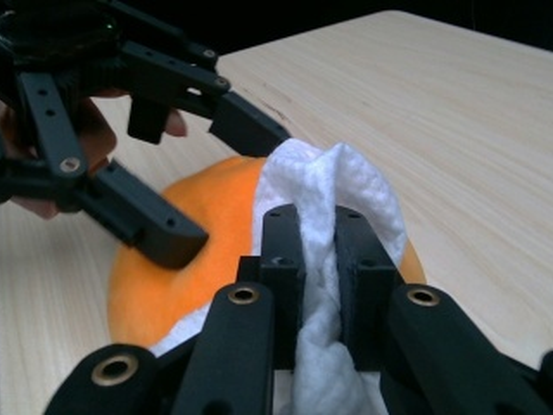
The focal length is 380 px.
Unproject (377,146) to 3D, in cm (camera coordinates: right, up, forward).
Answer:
(8.7, 5.3, 32.5)

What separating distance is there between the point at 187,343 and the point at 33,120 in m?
0.105

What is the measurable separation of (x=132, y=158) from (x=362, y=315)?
12.18 inches

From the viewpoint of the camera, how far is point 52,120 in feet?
0.419

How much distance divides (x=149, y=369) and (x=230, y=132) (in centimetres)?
14.2

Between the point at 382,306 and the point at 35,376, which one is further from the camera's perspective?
the point at 35,376

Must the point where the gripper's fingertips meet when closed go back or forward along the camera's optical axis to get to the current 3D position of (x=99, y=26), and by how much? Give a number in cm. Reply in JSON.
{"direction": "forward", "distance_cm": 5.0}

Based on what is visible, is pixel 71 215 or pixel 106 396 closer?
pixel 106 396

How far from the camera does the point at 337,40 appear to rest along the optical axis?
1.736ft

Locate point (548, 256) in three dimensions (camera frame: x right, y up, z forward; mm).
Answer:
(163, -30, 226)

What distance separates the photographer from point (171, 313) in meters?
0.109

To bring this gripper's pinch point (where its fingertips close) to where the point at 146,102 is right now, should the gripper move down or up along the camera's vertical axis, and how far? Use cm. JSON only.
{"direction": "up", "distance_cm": 5.9}

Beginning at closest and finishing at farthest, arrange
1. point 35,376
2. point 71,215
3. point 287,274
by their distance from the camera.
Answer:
1. point 287,274
2. point 35,376
3. point 71,215

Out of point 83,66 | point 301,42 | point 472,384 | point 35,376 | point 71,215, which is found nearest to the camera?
point 472,384

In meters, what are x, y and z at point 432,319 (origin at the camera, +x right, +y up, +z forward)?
(0.026, -0.018, 0.062)

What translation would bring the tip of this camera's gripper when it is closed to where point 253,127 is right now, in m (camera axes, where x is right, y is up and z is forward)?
(-0.019, 0.044, 0.064)

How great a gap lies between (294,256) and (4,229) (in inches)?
11.33

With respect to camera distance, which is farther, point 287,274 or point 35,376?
point 35,376

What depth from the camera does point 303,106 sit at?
38.7cm

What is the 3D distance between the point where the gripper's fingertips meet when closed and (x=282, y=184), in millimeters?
16

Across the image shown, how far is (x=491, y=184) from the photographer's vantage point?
0.278 m

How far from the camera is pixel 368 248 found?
0.081 m

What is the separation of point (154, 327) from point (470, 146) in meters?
0.299

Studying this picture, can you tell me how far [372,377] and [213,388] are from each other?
43mm

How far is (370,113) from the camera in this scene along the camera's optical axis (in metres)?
0.368

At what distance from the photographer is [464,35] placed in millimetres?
511

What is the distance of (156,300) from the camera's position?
4.43 inches
